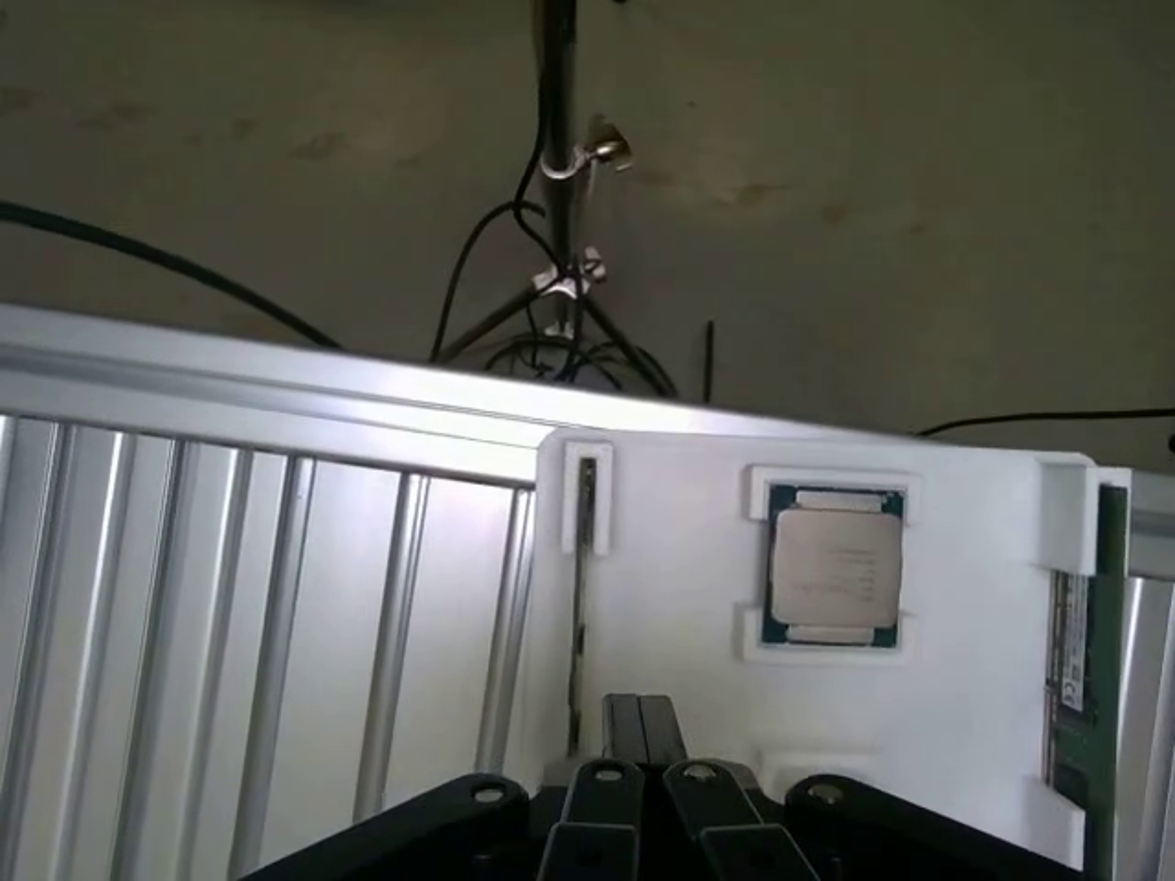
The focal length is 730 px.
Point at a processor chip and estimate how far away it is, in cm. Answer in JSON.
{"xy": [834, 560], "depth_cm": 23.4}
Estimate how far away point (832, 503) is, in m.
0.24
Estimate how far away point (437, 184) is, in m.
1.12
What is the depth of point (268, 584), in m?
0.25
